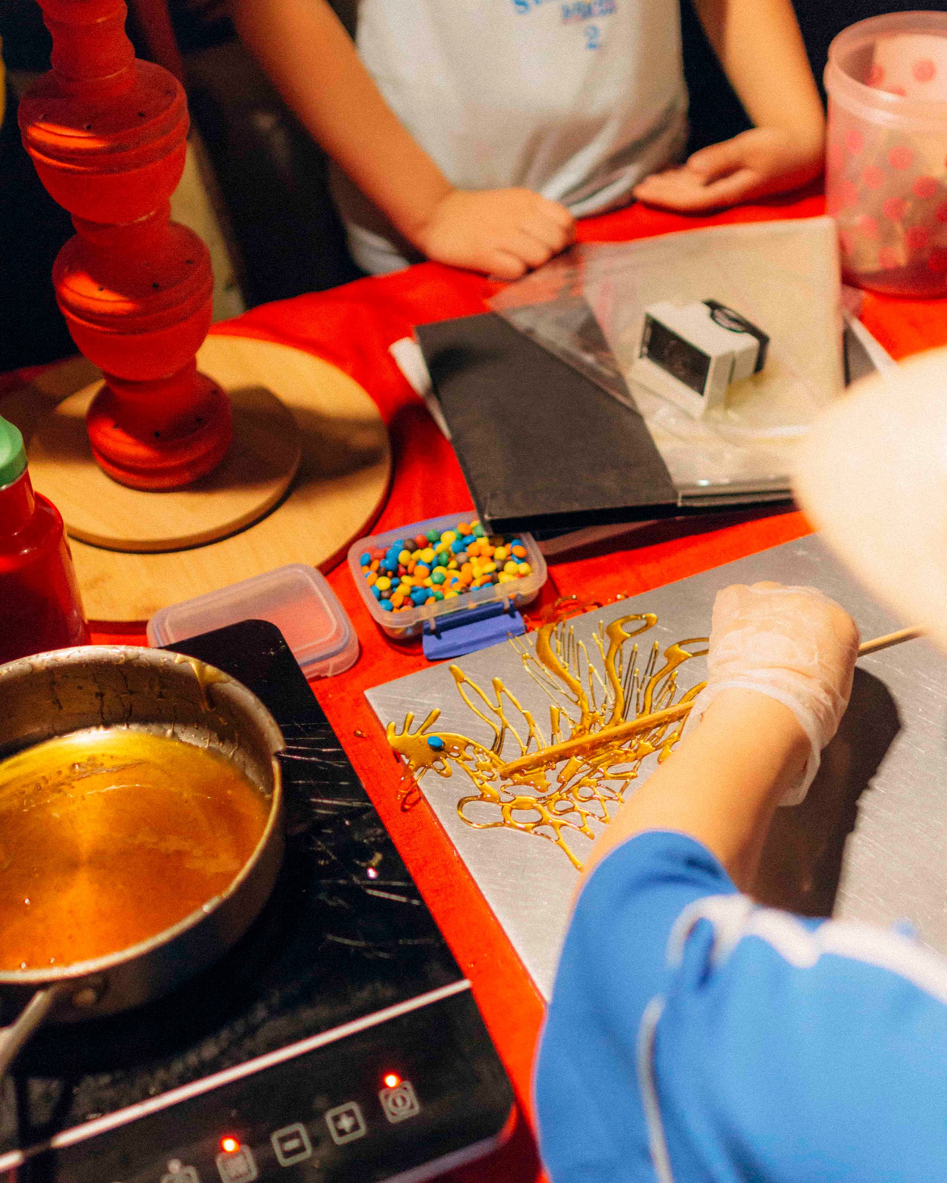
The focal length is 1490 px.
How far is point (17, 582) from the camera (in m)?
0.747
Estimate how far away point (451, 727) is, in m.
0.797
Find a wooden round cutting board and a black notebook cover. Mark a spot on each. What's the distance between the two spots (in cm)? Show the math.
Wooden round cutting board: at (273, 537), depth ≈ 89.9 cm
Black notebook cover: at (540, 433), depth ≈ 93.5 cm
Offset in the image plane ≈ 17.6 cm
Depth offset = 93.5 - 89.9 = 3.6 cm
Total distance = sqrt(offset in the image plane^2 + depth offset^2) = sqrt(17.6^2 + 3.6^2) = 18.0 cm
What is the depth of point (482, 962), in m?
0.723
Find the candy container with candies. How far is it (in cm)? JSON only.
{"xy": [442, 570], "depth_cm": 86.5}
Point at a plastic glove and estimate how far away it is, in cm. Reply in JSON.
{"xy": [784, 659], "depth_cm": 74.7}
